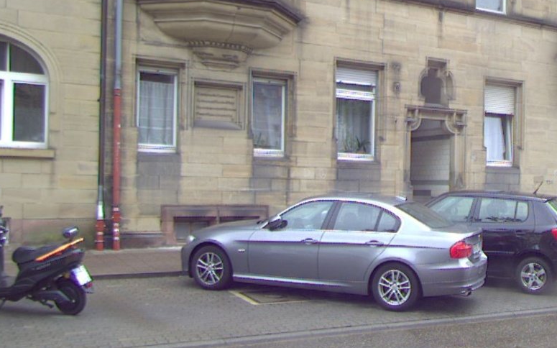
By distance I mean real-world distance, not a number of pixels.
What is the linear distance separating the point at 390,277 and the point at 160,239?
619 cm

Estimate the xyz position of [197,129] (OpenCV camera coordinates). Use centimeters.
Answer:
(-154, -84, 1443)

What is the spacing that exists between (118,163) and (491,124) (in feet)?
32.0

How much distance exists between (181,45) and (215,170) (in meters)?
2.43

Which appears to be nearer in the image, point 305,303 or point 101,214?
point 305,303

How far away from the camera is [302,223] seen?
953 centimetres

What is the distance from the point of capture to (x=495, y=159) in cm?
1776

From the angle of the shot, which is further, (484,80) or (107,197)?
(484,80)

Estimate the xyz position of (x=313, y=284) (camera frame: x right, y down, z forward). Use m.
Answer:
(0.51, 1.46, 9.78)

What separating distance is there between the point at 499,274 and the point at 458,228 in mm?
3192

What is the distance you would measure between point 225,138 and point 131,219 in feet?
7.82

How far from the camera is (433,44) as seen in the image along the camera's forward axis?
54.6 ft

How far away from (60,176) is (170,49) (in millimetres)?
3061

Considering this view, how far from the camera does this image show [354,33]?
1582cm

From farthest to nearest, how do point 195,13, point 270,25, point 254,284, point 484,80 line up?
point 484,80
point 270,25
point 195,13
point 254,284

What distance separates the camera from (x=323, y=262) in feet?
31.0

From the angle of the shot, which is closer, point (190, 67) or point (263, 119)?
point (190, 67)

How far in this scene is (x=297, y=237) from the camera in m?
9.63

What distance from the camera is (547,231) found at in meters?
10.3

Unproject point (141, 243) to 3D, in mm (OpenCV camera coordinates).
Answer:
(-2498, 1255, 13759)

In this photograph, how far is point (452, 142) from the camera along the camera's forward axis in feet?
56.0

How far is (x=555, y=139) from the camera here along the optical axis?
1824 centimetres

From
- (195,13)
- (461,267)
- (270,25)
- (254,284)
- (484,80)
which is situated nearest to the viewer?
(461,267)
